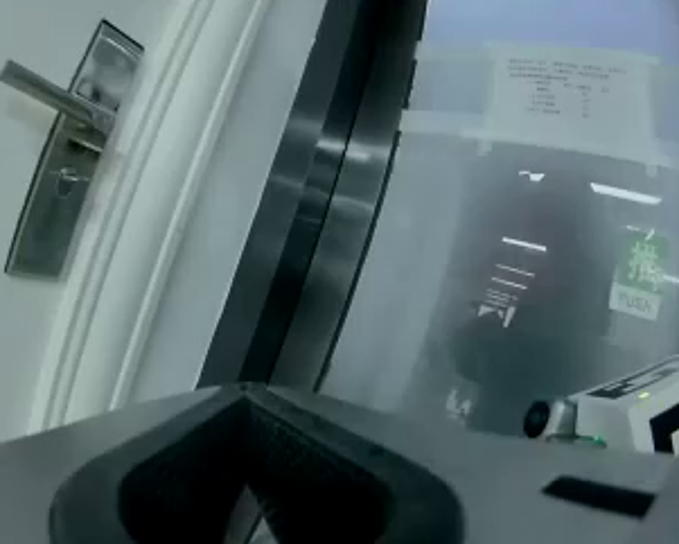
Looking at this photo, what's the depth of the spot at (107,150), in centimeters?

about 33.6 cm

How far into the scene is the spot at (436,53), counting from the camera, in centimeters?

about 69.0 cm

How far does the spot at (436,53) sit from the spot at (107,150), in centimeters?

about 71.0 cm

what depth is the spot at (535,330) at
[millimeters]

about 598 mm

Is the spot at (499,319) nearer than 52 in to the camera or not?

yes

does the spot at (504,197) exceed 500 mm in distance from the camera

yes

